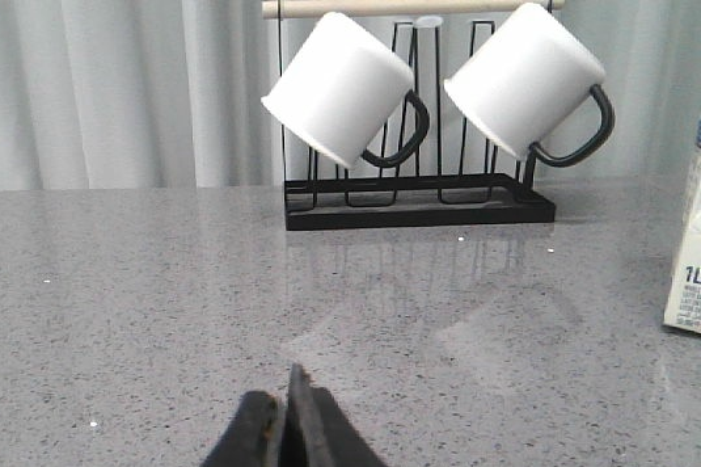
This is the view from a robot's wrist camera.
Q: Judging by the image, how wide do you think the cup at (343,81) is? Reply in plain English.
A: From the image, the width of the cup at (343,81) is estimated at 8.8 centimeters.
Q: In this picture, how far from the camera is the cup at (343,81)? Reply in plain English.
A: In this image, the depth of the cup at (343,81) is roughly 47.6 centimeters.
